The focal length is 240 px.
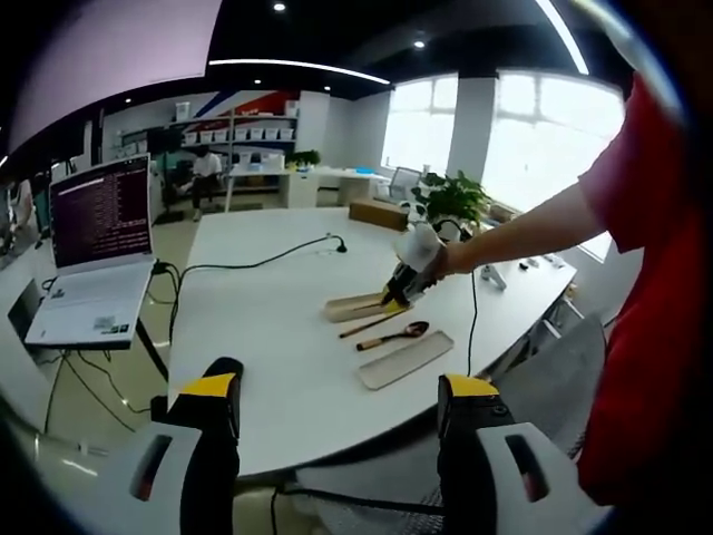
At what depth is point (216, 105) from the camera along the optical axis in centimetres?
329.7

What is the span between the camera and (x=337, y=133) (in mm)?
4810

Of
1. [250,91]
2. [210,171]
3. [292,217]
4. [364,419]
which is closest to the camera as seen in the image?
[364,419]

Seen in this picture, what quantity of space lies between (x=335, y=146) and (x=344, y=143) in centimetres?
25.4

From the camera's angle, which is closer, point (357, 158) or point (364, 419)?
point (364, 419)

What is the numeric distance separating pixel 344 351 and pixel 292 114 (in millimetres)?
4912

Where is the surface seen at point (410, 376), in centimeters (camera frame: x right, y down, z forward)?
(11.0, 19.7, 39.9)

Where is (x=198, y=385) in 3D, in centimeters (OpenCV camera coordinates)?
(-7.0, 5.3, 8.2)

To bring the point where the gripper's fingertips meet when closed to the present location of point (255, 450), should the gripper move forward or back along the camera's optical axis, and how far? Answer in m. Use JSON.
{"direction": "forward", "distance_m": 0.114}

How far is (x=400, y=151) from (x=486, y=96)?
207.0cm

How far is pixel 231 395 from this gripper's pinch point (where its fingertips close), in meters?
0.065

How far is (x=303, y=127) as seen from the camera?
4194 millimetres

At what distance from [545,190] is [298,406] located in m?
2.968

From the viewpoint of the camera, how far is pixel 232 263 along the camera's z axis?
66.7cm

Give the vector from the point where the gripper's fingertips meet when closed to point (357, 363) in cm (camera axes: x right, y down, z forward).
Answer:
(1.3, 12.3, 29.1)

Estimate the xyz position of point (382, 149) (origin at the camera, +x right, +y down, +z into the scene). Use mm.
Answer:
(640, -2476, 4387)

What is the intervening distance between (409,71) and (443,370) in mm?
4763

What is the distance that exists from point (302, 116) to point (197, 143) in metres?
2.207

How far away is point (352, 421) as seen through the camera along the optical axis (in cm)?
30.9

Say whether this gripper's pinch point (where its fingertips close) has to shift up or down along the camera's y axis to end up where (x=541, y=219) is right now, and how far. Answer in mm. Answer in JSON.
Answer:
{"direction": "up", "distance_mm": 129}

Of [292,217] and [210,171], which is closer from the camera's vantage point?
[292,217]

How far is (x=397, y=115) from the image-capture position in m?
3.883

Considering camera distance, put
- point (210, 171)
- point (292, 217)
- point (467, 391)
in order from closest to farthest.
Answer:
point (467, 391), point (292, 217), point (210, 171)

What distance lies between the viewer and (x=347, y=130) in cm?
487.6

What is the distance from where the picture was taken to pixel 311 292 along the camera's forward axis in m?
0.595

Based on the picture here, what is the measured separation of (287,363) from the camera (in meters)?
0.393

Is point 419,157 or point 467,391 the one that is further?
point 419,157
